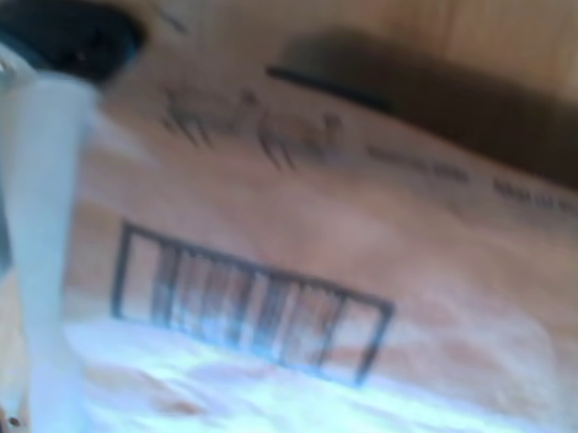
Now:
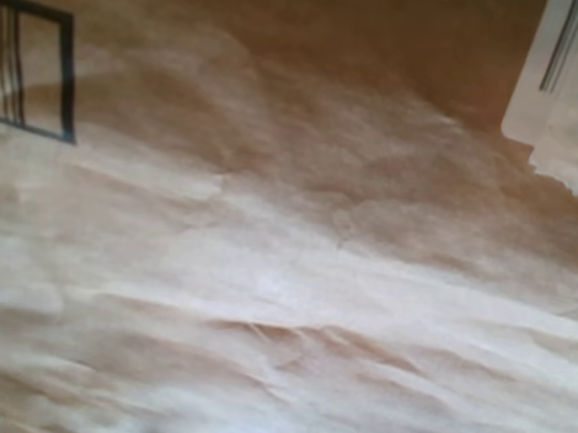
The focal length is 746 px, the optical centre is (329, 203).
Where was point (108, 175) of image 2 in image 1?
[376, 406]
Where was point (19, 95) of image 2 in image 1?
[322, 353]
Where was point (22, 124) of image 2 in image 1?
[317, 373]
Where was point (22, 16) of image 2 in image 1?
[348, 301]
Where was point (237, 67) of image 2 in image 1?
[536, 344]
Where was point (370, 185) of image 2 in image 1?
out of view
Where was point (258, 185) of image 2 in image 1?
[524, 423]
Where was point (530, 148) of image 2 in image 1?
out of view
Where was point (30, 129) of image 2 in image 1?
[320, 376]
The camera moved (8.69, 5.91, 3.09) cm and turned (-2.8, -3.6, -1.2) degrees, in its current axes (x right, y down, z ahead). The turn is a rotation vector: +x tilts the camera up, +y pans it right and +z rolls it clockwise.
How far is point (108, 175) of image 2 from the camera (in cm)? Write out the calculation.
Match in image 1: (376, 406)
Lens distortion: small
Corrected for the turn = (376, 406) rotated by (2.8, 3.6, 1.2) degrees = (419, 370)
Shift in x = 419 − 108 = 311 px
Pixels from centre = 419 − 329 = 90 px
Depth = (focal length × move right − pixels from centre × move ahead) / shift = (746 × 8.69 − 90 × 3.09) / 311 = (6482.74 − 278.1) / 311 = 6204.64 / 311 = 20.0 cm
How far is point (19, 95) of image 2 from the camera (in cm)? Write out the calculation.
Match in image 1: (322, 353)
Lens distortion: small
Corrected for the turn = (322, 353) rotated by (2.8, 3.6, 1.2) degrees = (366, 316)
Shift in x = 366 − 19 = 347 px
Pixels from centre = 366 − 329 = 37 px
Depth = (focal length × move right − pixels from centre × move ahead) / shift = (746 × 8.69 − 37 × 3.09) / 347 = (6482.74 − 114.33) / 347 = 6368.41 / 347 = 18.4 cm
